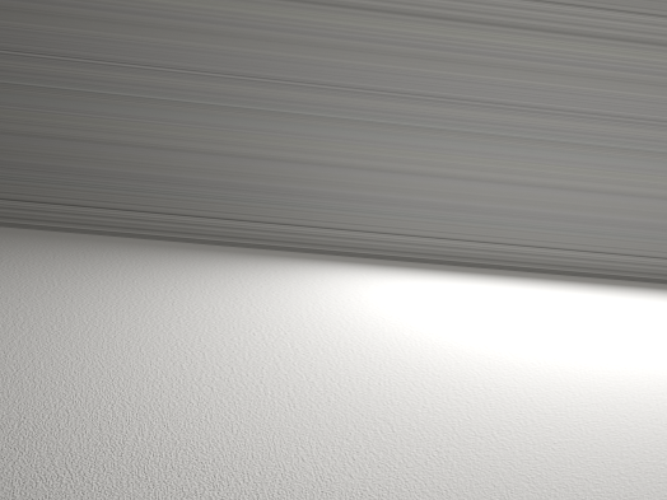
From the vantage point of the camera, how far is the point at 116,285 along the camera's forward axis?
10.6 feet

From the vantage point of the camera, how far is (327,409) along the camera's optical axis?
251cm

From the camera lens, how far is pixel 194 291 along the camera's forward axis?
328 centimetres

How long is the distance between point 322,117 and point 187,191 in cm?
53

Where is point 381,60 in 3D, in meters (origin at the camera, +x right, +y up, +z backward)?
(0.16, 0.65, -3.84)

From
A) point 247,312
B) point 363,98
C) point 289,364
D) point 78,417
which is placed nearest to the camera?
point 78,417

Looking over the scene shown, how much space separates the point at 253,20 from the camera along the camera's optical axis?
3.72m

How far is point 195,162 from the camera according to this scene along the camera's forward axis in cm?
380

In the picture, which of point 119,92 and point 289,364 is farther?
point 119,92

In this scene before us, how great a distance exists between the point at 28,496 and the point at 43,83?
2026mm

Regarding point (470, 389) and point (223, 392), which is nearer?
point (223, 392)

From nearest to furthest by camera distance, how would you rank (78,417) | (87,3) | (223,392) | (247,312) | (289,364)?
(78,417), (223,392), (289,364), (247,312), (87,3)

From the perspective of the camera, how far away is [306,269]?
373 cm

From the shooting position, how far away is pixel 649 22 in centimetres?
399

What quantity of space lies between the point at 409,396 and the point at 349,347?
33 centimetres

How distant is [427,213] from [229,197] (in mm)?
702

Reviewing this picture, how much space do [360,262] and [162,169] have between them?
76cm

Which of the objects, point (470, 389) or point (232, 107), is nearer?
point (470, 389)

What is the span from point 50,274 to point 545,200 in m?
1.80

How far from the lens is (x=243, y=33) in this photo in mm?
3725

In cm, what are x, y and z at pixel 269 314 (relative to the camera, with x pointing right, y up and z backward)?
(-18, -18, -315)

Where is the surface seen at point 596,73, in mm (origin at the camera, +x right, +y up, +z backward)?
(925, 626, -3995)

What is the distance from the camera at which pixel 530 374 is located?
296 cm
